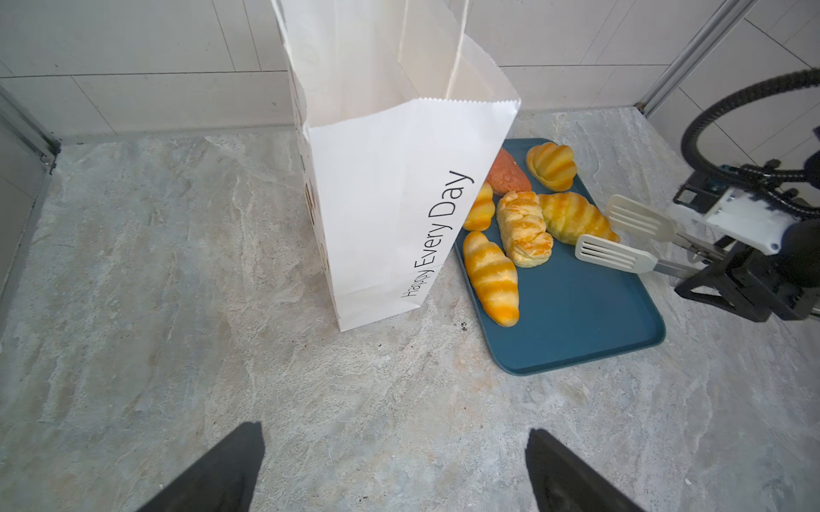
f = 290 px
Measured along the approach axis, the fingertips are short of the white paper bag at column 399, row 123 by 3.6 in.
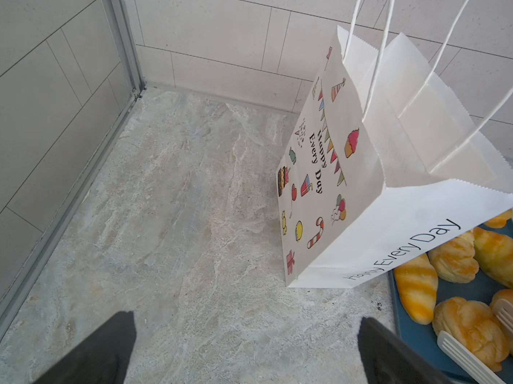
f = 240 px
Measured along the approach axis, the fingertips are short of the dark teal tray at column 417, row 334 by 6.8 in.
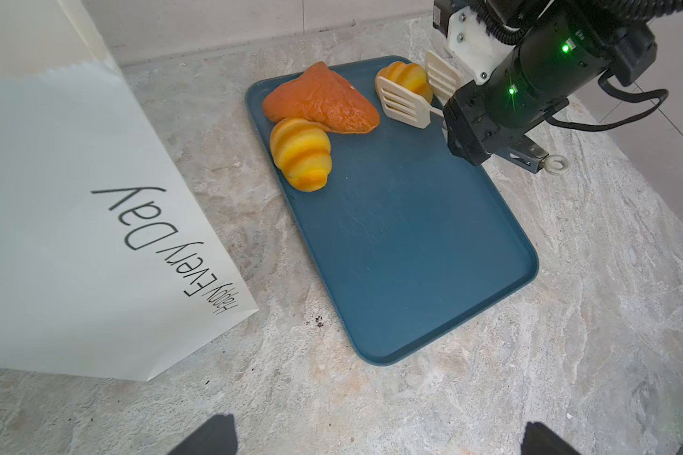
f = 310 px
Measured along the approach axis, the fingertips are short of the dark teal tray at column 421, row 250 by 11.2 in.
